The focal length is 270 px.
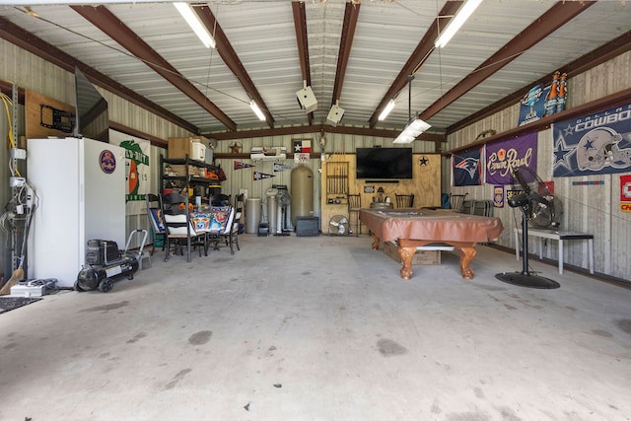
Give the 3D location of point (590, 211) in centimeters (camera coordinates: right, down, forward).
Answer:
(428, 2, 423)

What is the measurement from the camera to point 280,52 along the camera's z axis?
4.94 m

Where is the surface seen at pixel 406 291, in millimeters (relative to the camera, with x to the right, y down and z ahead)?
(1121, 994, 3336)

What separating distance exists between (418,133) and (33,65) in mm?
6334

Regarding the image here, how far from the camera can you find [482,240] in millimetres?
3623

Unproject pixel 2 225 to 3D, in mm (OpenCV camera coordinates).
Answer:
(-3795, 179, 3291)

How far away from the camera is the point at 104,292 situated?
3277mm

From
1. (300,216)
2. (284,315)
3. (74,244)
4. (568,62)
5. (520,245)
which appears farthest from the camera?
(300,216)

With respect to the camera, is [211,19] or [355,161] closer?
[211,19]

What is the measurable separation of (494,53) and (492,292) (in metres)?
3.97

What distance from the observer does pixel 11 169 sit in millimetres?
3307

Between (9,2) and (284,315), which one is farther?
(284,315)

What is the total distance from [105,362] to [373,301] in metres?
2.36

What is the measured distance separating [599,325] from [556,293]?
93 cm

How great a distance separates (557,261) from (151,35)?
7.67 m

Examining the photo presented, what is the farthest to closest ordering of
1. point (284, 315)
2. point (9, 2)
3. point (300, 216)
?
point (300, 216), point (284, 315), point (9, 2)

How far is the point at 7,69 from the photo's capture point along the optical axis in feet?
11.4

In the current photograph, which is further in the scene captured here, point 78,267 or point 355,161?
point 355,161

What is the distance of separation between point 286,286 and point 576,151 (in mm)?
5012

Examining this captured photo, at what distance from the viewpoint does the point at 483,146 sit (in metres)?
6.87

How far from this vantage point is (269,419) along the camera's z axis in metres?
1.37

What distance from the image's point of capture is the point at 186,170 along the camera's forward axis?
255 inches

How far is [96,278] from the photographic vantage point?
3.18 metres
